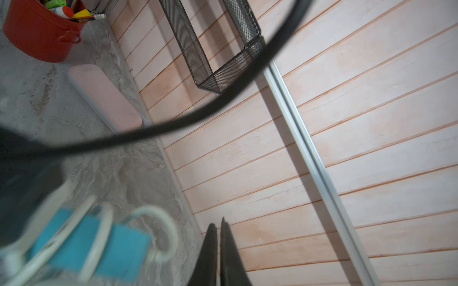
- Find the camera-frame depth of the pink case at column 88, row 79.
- It's about 35.2 centimetres away.
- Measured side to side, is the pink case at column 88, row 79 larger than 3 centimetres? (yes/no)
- Yes.
